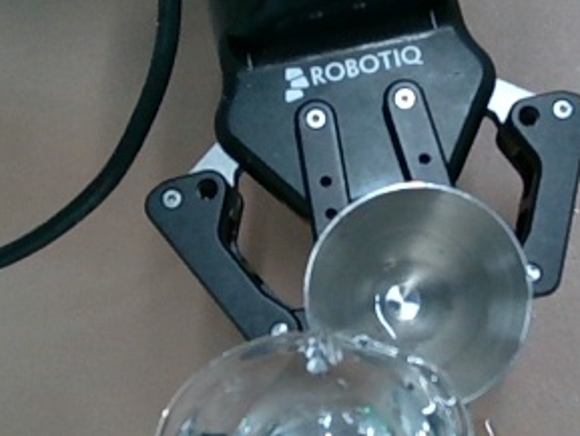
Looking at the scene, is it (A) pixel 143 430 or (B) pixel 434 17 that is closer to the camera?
(B) pixel 434 17

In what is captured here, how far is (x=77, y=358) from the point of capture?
34.2 cm

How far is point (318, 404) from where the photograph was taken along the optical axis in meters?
0.141

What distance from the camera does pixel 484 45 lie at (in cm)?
31.1

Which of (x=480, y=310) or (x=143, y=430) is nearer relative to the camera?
(x=480, y=310)

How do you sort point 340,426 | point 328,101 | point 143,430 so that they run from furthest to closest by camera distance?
point 143,430 > point 328,101 > point 340,426

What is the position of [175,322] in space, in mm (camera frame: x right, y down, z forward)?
(-46, 43, 331)

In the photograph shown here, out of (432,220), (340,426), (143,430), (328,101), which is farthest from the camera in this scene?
(143,430)

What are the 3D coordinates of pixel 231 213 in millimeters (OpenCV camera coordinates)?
(-15, -1, 206)

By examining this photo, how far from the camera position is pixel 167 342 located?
0.331 meters

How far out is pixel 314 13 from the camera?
179 mm

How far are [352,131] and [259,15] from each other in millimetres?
34

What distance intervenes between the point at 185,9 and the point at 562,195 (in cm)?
22.4

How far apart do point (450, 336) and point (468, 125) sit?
0.166ft

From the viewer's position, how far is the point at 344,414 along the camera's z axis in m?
0.139

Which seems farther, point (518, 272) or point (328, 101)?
point (328, 101)

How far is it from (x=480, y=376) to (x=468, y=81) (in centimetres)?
6.9

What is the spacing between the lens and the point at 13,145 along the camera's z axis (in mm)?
369

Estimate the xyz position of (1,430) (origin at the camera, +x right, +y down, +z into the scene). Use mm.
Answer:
(-120, 90, 346)

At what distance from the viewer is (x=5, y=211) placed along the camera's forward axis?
0.365 metres

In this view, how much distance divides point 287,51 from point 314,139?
0.93 inches

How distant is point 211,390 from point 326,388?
0.069 ft

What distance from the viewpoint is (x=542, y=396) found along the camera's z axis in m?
0.282
